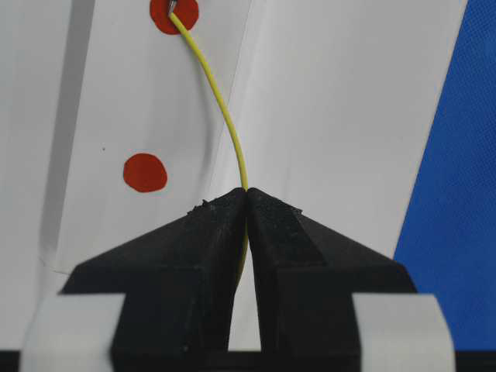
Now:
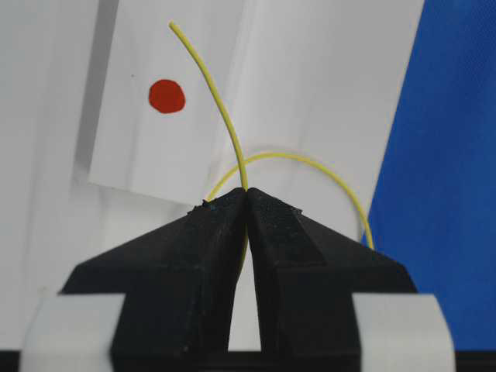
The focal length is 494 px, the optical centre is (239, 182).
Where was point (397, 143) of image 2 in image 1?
[415, 213]
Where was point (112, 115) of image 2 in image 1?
[80, 195]
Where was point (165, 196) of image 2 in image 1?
hidden
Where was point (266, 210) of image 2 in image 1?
on the gripper
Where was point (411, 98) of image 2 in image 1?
[433, 162]
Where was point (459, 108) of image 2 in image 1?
[488, 172]
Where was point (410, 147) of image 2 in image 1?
[430, 217]
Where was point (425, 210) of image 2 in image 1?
[445, 287]
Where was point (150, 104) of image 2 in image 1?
[125, 181]
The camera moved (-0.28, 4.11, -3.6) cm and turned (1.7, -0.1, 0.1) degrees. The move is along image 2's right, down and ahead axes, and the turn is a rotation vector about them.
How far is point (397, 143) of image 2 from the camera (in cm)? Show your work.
Match in image 1: (415, 213)
Lens distortion: small
Corrected for the turn = (415, 213) rotated by (-1.7, 0.1, -0.1) degrees = (416, 227)
Disparity in y = 227 − 143 = 84 px
Pixels from centre = 227 − 182 = 45 px
Depth = (focal length × move down − pixels from centre × move ahead) / disparity = (494 × 4.11 − 45 × (-3.6)) / 84 = (2030.34 − (-162)) / 84 = 2192.34 / 84 = 26.1 cm
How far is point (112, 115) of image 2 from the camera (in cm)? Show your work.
Match in image 1: (80, 195)
Lens distortion: small
Corrected for the turn = (80, 195) rotated by (-1.7, 0.1, -0.1) degrees = (81, 210)
Disparity in y = 210 − 115 = 95 px
Pixels from centre = 210 − 182 = 28 px
Depth = (focal length × move down − pixels from centre × move ahead) / disparity = (494 × 4.11 − 28 × (-3.6)) / 95 = (2030.34 − (-100.8)) / 95 = 2131.14 / 95 = 22.4 cm
